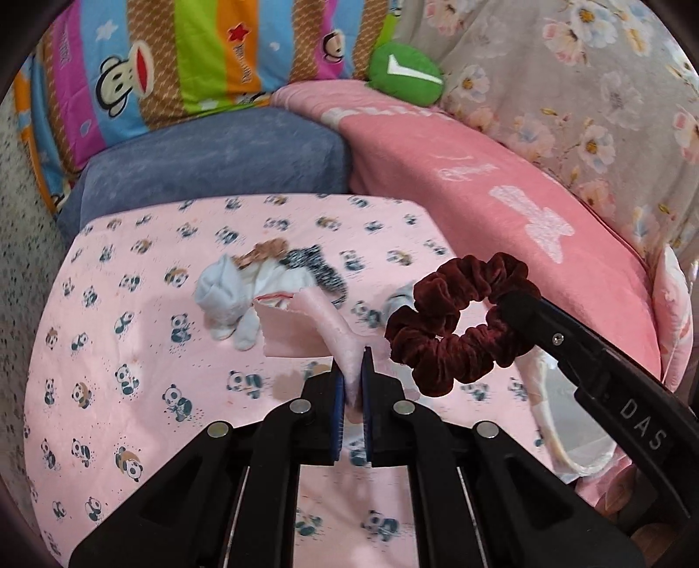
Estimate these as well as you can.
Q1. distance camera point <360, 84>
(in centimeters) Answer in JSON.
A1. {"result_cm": 90.6}

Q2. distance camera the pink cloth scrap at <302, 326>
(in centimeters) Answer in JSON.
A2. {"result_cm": 12.0}

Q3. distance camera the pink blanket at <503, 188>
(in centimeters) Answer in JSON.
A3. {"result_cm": 54.2}

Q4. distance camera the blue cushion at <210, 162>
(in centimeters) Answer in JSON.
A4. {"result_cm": 47.0}

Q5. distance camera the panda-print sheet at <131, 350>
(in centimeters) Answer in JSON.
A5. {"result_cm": 20.8}

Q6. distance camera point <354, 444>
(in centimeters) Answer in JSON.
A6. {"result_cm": 21.2}

